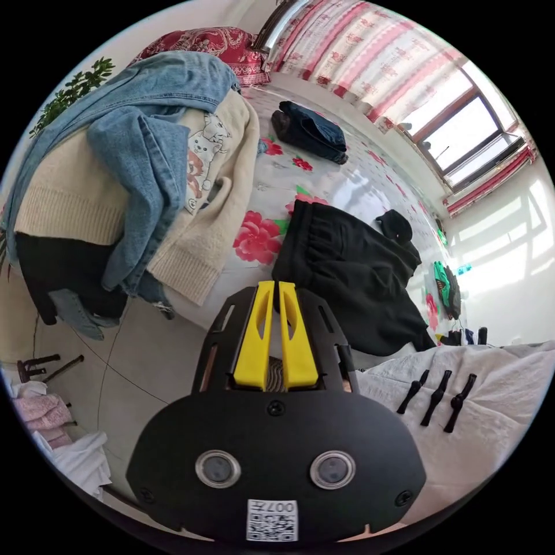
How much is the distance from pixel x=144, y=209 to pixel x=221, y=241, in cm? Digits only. 17.0
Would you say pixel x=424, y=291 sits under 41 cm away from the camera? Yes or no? No
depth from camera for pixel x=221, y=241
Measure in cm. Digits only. 30.6
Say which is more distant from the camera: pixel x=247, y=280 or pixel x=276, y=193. pixel x=276, y=193
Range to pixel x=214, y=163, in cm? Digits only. 29.9
